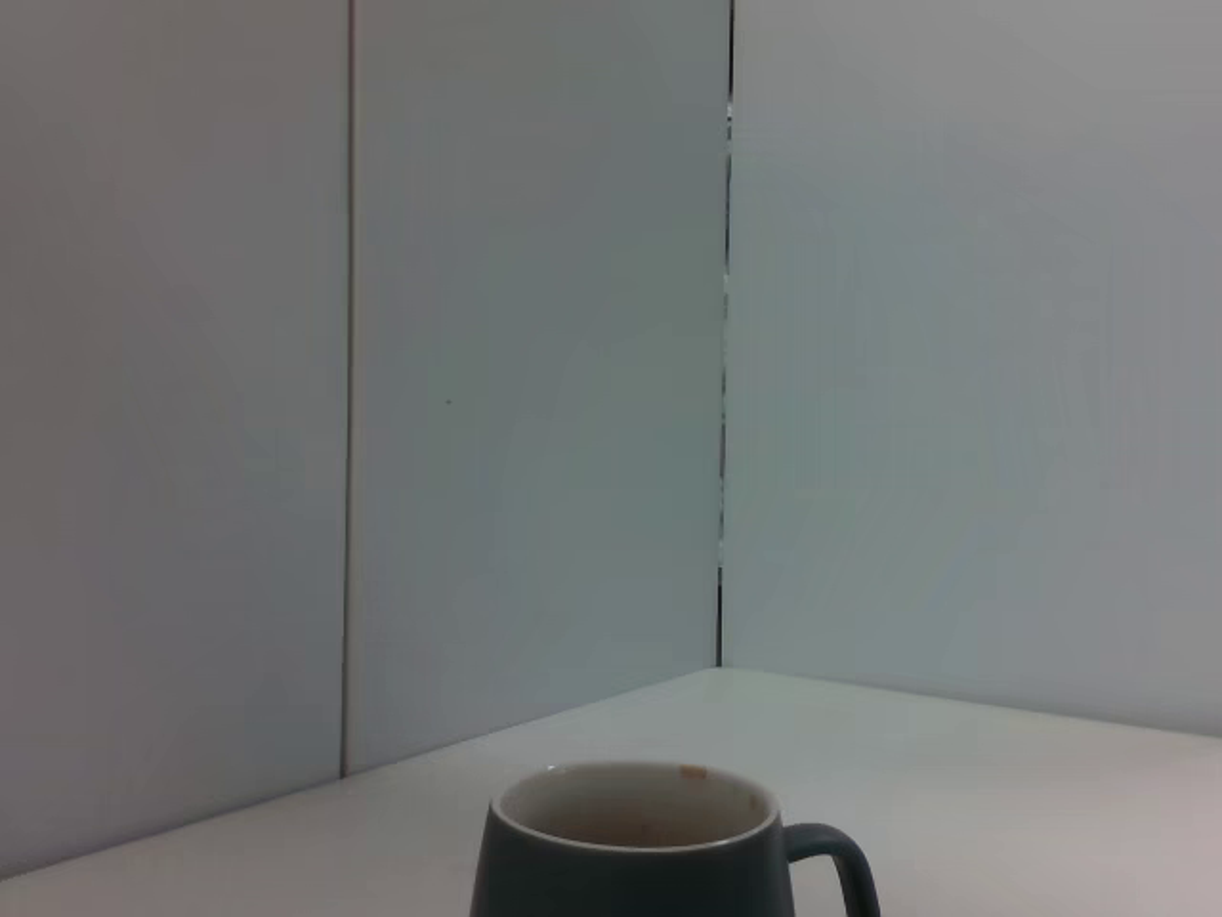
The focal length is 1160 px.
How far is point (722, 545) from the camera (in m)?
0.926
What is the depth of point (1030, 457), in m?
0.797
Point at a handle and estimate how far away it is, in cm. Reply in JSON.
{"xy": [804, 839], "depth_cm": 33.9}
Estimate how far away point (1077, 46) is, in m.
0.777
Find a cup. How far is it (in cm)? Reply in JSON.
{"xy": [608, 812], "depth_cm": 35.5}
